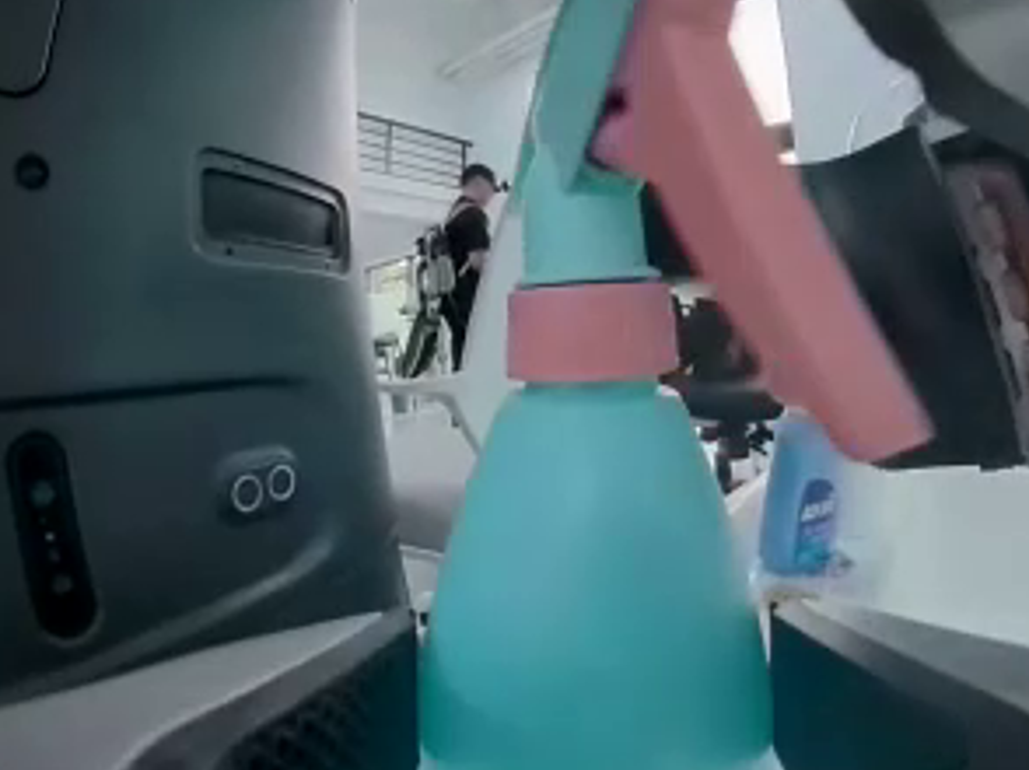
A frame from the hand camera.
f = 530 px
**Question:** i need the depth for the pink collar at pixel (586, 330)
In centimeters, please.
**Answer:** 7.9 cm.

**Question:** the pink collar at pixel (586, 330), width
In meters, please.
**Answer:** 0.015 m.

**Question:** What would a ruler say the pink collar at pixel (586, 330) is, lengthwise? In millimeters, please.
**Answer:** 26 mm.

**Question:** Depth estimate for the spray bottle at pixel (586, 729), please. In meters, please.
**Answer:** 0.066 m.

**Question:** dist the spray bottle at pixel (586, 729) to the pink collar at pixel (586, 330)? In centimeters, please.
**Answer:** 5.8 cm.

